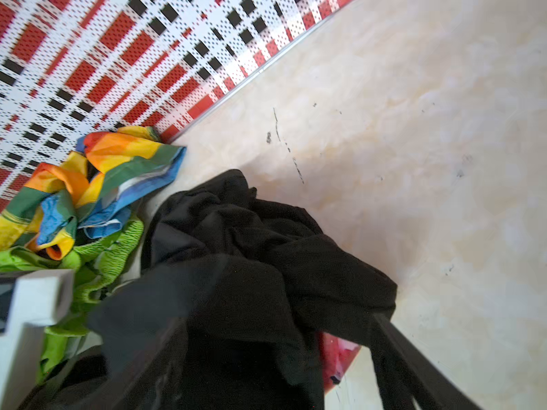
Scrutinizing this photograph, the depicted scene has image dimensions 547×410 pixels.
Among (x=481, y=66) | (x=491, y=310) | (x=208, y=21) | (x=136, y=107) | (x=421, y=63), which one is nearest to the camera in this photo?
(x=491, y=310)

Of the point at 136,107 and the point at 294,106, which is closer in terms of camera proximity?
the point at 294,106

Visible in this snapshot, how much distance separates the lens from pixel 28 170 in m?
0.56

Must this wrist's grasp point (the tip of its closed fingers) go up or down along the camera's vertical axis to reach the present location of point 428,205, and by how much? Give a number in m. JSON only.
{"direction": "up", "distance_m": 0.048}

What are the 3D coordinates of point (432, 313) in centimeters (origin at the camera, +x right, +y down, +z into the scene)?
(12.2, 7.8, 17.4)

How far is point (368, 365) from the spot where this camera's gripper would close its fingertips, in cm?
13.8

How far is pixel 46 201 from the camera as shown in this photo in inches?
16.31

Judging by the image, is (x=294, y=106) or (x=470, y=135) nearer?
(x=470, y=135)

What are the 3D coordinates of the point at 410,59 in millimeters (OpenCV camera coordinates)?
(156, -156, 255)

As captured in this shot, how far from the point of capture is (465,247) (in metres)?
0.18

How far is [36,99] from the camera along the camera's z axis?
438 mm

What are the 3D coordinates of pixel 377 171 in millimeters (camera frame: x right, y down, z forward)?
(107, -32, 233)

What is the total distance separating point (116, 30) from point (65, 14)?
0.06 meters

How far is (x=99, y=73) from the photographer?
42.4 centimetres

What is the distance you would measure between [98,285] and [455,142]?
0.52 m

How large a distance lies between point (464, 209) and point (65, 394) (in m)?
0.31

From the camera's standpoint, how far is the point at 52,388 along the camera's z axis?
0.16 meters

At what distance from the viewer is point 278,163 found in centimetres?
31.1

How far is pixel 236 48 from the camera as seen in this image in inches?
17.10

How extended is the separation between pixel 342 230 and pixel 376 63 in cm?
20.3

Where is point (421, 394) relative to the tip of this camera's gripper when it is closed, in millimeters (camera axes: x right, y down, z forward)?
(37, -2, -35)

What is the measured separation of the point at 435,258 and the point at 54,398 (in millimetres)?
279

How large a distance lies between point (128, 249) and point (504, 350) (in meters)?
0.48

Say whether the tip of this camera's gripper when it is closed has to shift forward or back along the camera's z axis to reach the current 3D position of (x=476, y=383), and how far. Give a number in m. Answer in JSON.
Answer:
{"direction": "forward", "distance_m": 0.056}

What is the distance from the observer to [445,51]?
0.24 metres

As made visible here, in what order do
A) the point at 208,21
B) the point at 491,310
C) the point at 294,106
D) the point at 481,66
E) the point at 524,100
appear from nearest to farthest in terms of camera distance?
1. the point at 491,310
2. the point at 524,100
3. the point at 481,66
4. the point at 294,106
5. the point at 208,21
